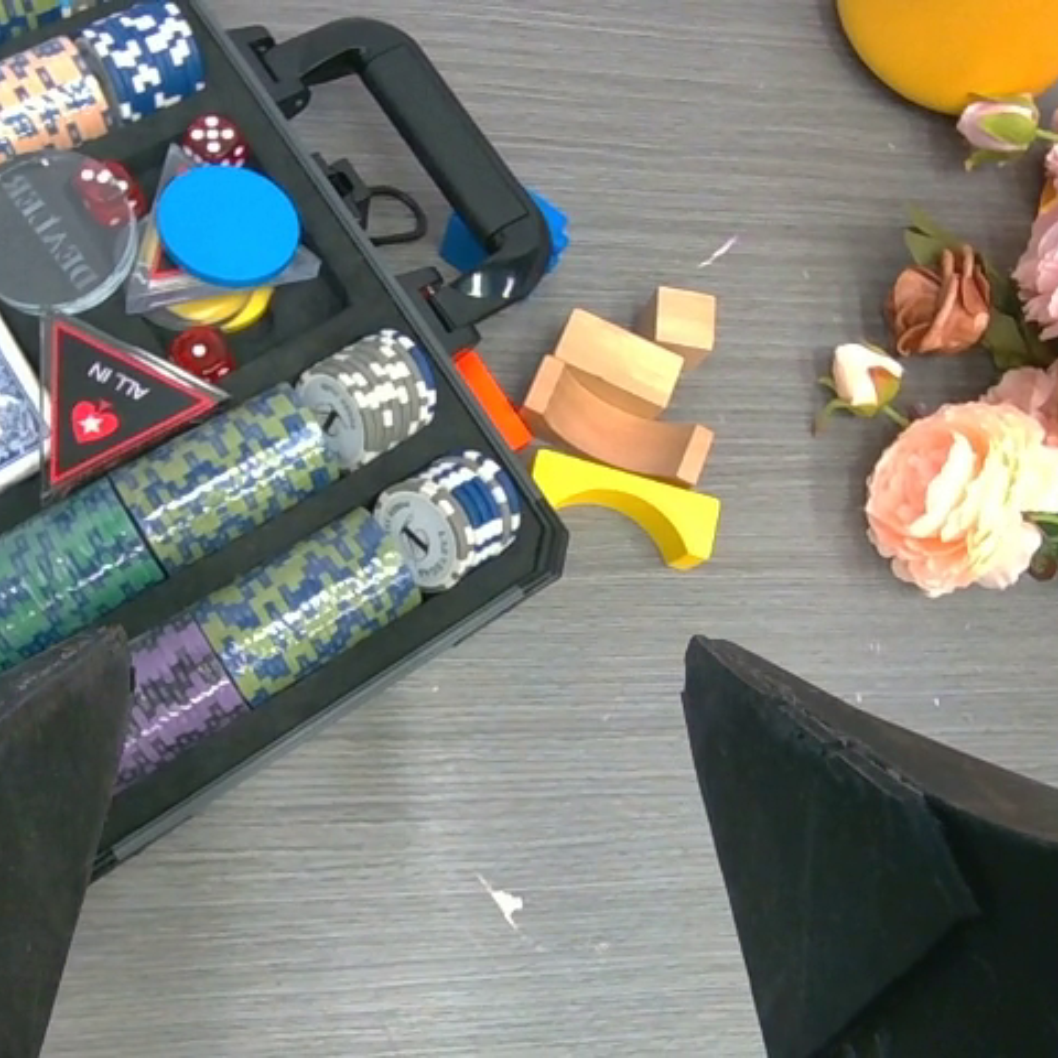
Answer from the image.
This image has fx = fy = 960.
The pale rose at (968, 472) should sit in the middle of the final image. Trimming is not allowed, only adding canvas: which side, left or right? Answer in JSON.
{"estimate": "right"}
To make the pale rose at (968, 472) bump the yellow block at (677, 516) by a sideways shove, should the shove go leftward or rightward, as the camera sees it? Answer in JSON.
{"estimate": "leftward"}
